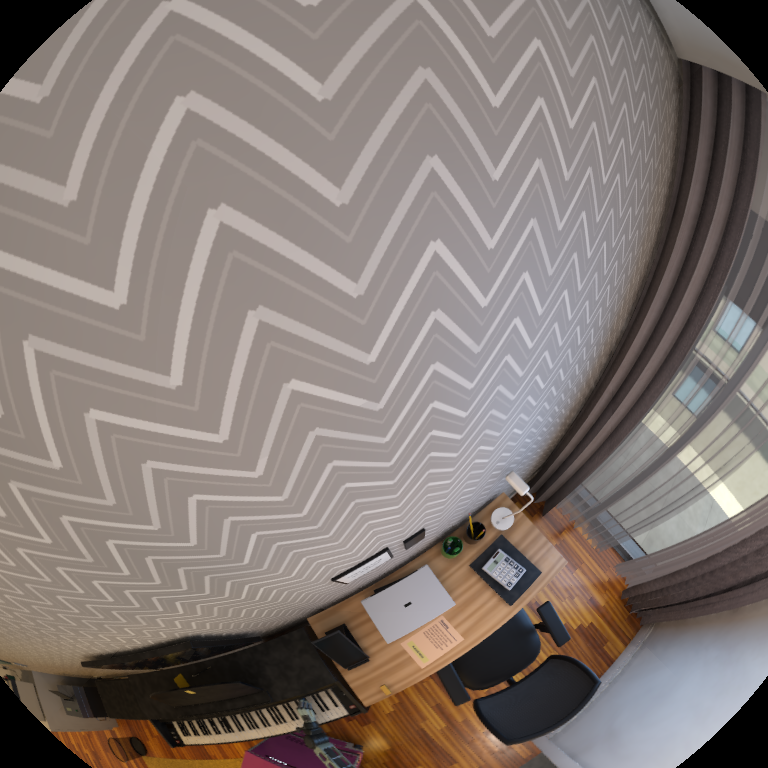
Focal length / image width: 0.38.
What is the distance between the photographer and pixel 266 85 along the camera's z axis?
0.074 m

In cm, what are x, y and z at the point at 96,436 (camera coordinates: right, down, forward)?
(-19.0, 3.5, 12.3)

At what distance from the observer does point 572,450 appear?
138.9cm

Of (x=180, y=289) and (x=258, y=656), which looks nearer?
(x=180, y=289)

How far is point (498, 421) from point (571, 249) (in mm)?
332

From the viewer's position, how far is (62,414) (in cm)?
9.9

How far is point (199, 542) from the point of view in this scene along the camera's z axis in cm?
24.9

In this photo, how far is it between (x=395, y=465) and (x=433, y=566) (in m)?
0.963

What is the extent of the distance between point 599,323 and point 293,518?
78.2 centimetres

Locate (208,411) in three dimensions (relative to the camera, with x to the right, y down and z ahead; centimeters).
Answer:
(-11.8, 1.8, 17.0)

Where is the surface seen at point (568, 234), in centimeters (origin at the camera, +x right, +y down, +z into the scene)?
(22.7, -18.4, 27.4)

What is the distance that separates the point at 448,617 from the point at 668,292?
1459 mm

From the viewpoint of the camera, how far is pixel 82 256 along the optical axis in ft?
0.239

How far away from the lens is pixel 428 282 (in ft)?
0.688

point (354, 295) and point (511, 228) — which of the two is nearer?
point (354, 295)

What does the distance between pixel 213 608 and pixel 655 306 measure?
4.919 ft

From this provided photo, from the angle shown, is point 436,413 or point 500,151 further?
point 436,413

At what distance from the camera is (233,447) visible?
0.201 m

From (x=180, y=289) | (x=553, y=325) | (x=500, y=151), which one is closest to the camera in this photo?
(x=180, y=289)

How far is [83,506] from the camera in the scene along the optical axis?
0.440ft

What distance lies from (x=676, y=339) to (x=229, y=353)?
1.249 metres

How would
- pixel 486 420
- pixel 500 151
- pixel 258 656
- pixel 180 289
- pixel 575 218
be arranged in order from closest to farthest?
pixel 180 289
pixel 500 151
pixel 575 218
pixel 486 420
pixel 258 656

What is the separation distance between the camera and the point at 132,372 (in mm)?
122
